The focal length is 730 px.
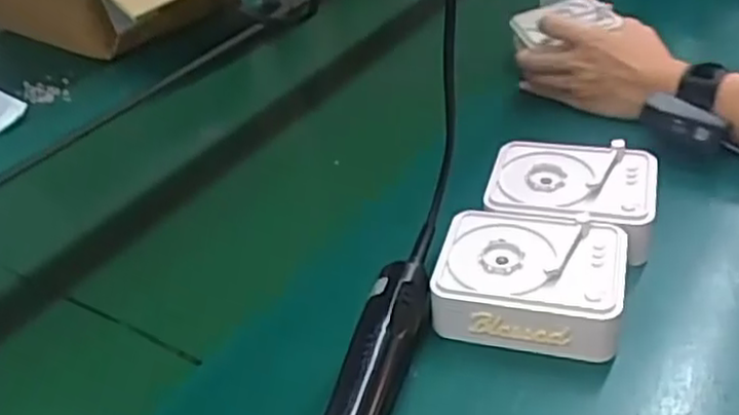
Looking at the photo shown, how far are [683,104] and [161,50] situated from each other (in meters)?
0.72

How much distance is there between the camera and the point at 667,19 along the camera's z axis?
3.363ft

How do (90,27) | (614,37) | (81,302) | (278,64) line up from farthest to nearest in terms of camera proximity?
(278,64)
(90,27)
(614,37)
(81,302)

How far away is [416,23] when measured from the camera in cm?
96.1

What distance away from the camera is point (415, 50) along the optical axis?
3.096 ft

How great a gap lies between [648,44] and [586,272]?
0.32 meters

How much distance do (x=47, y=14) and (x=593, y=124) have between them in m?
0.75

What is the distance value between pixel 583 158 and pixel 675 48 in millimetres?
583

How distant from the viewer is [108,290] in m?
0.62

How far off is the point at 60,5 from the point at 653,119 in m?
0.77

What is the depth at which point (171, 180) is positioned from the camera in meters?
0.74

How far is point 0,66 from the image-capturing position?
1.05 meters

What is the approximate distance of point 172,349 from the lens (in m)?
0.56

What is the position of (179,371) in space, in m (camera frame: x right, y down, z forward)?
(-0.140, 0.120, 0.539)

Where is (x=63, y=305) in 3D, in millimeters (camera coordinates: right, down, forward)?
(-256, 82, 615)

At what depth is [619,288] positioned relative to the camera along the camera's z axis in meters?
0.48

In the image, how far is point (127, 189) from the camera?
90.9 cm

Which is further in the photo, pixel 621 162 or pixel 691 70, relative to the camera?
pixel 691 70

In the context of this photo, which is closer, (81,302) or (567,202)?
(567,202)

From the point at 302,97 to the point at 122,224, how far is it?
327 millimetres

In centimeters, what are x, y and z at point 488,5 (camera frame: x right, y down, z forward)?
(19.3, -32.8, 119.5)

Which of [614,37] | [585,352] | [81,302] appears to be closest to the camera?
[585,352]

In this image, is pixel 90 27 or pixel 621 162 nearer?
pixel 621 162
